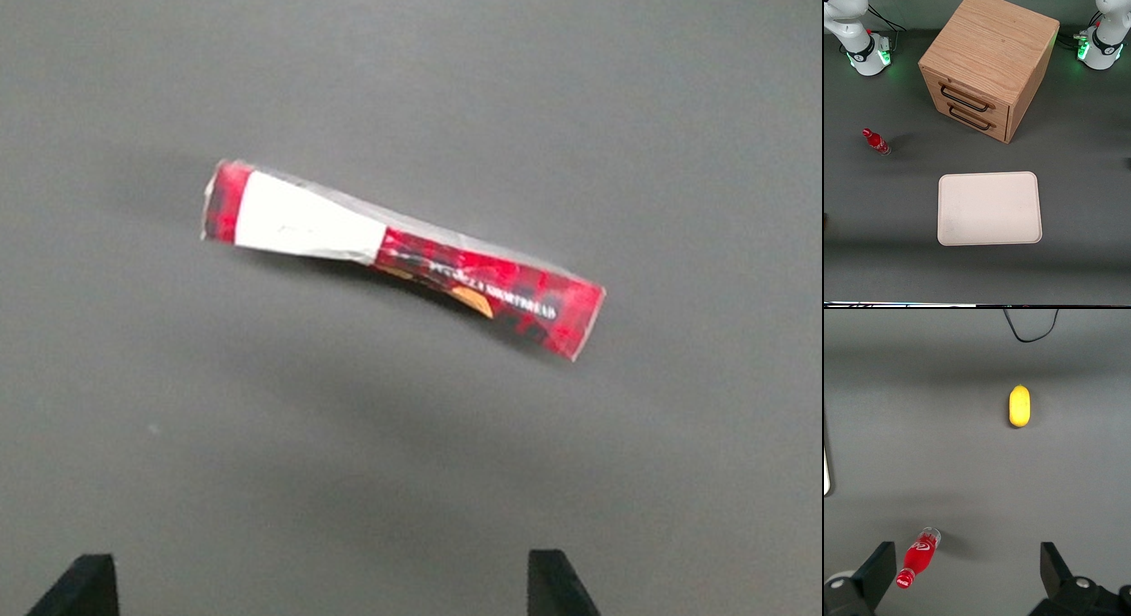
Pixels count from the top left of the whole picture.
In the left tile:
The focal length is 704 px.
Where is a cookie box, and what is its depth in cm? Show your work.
Pixel: (401, 258)
Edge pixels: (205, 194), (594, 322)
Size in the image = √((594 − 205)² + (322 − 194)²) = 410 px
Actual size ≈ 21.6 cm
Distance from the camera = focal length × actual size / size in the image = 704 × 21.6 / 410 = 37.1 cm
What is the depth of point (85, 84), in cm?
44.7
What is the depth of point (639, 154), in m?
0.445
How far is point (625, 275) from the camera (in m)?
0.464
